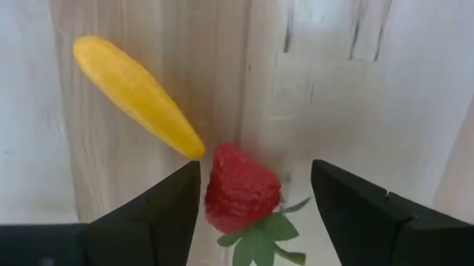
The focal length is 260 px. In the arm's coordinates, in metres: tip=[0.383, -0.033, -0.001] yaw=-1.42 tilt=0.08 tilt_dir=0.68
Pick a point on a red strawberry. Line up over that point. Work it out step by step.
Red strawberry: at (242, 196)
Where the gripper would land: (256, 169)
Error right in the image ≈ -0.006 m
Error up in the image ≈ -0.004 m
Image right, in the arm's axes = (cos(yaw), sin(yaw)) = (cos(-1.42), sin(-1.42)) = (0.150, -0.989)
Image up, in the arm's axes = (-sin(yaw), cos(yaw)) = (0.989, 0.150)
Move = error right · image right + error up · image up = -0.006 · (0.150, -0.989) + (-0.004) · (0.989, 0.150) = (-0.005, 0.005) m
Goal = tip + move = (0.383, -0.033) + (-0.005, 0.005) = (0.378, -0.028) m
Distance to move = √((-0.005)² + 0.005²) = 0.007 m
Lined up to begin with (within 0.02 m)? 0.007 < 0.02, so yes
